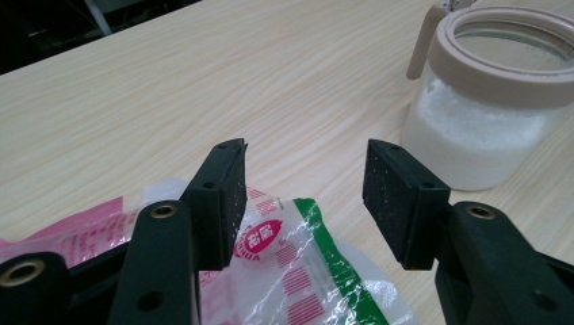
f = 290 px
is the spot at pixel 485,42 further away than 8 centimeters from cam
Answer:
Yes.
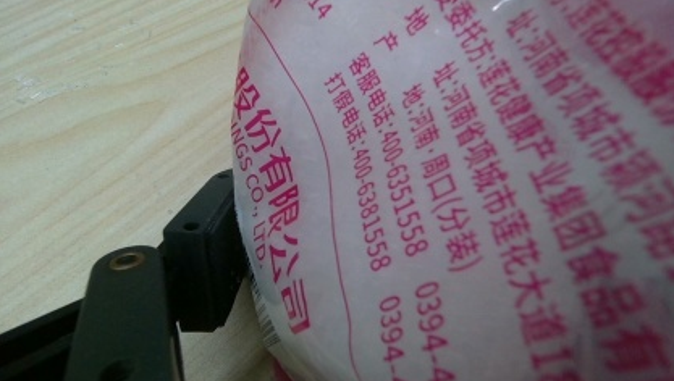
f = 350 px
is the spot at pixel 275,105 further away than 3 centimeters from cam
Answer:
Yes.
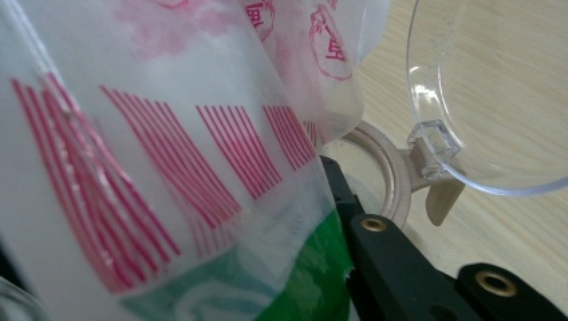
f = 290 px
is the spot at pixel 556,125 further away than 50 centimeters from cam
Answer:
No.
